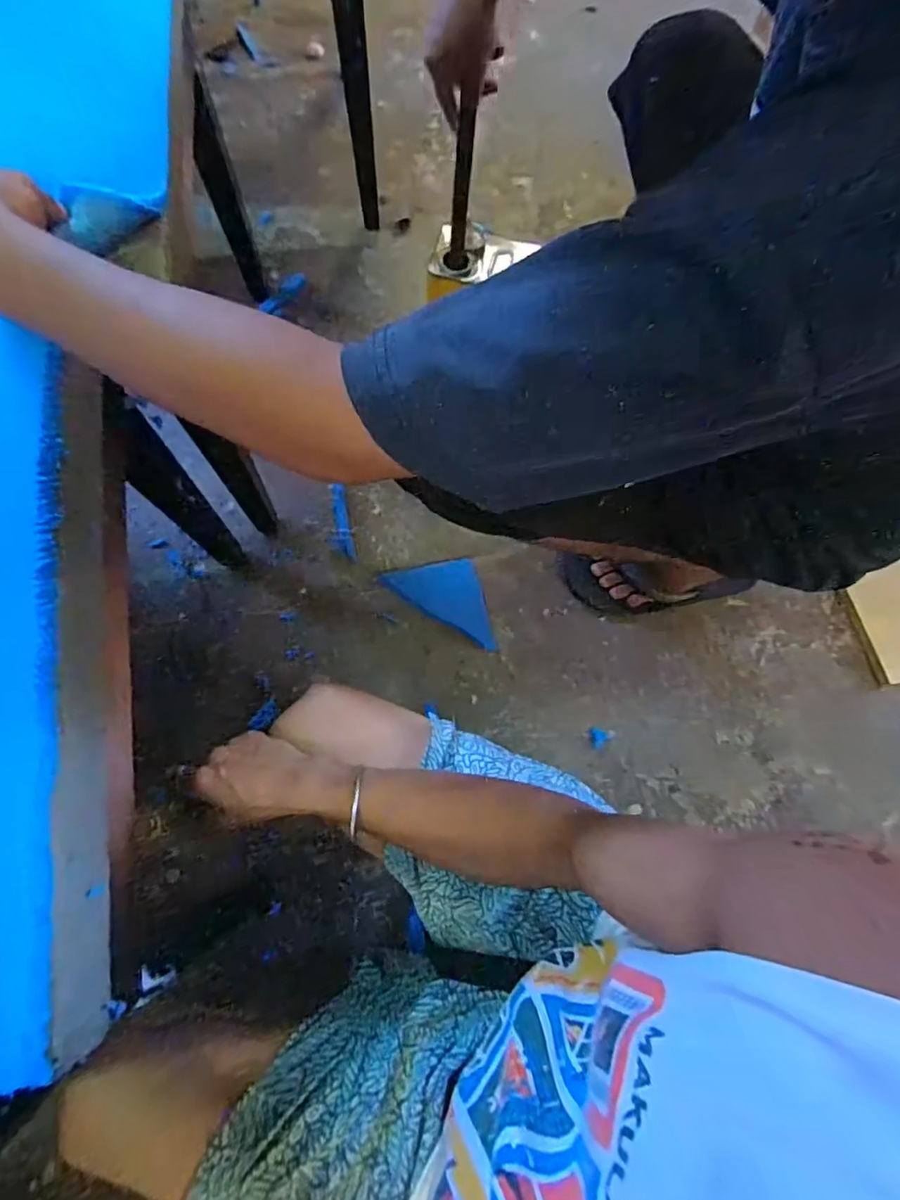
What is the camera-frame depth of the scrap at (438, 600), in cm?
86.2
